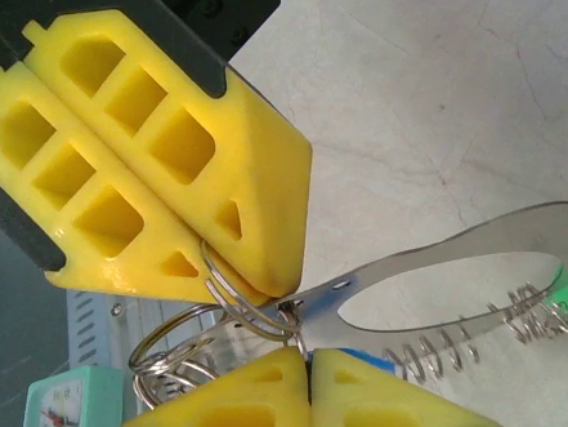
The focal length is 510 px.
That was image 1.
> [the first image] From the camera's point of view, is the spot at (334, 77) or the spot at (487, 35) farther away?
The spot at (334, 77) is deeper.
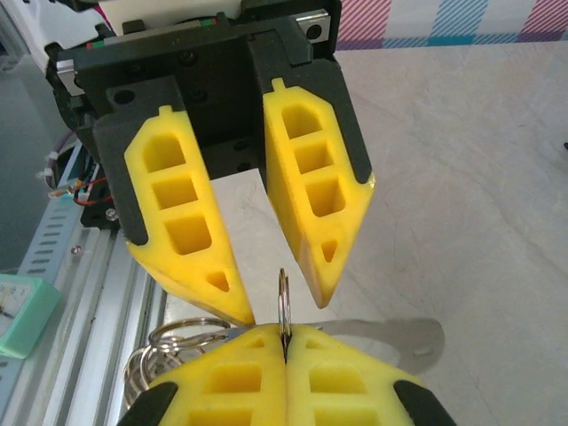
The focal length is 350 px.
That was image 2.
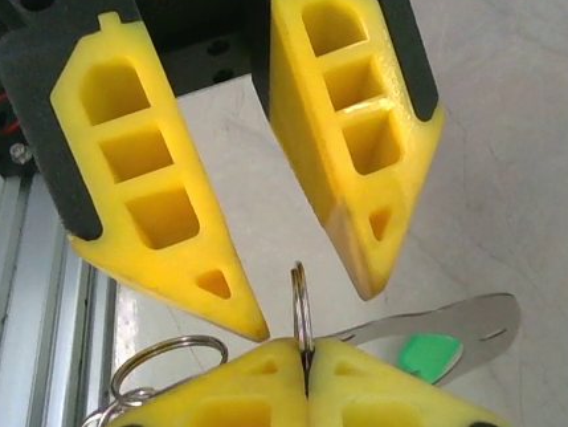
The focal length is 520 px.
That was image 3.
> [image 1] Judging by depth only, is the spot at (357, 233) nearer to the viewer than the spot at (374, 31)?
yes
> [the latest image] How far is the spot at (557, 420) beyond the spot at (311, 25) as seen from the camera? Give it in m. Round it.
The spot at (557, 420) is 0.16 m farther back.
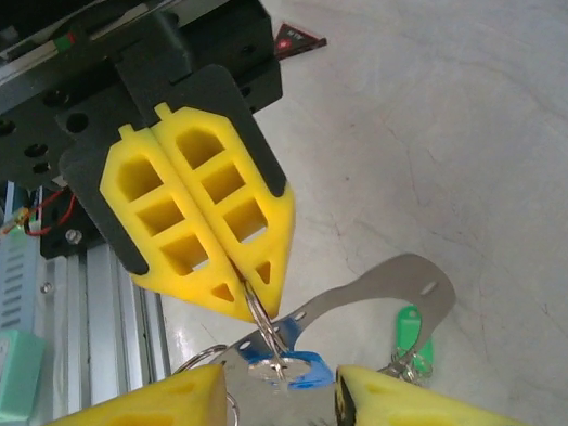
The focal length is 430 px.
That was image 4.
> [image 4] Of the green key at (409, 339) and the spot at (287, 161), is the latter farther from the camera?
yes
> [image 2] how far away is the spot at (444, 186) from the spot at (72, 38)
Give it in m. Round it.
0.40 m
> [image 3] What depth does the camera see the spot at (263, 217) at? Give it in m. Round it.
The camera is 0.33 m from the spot at (263, 217).
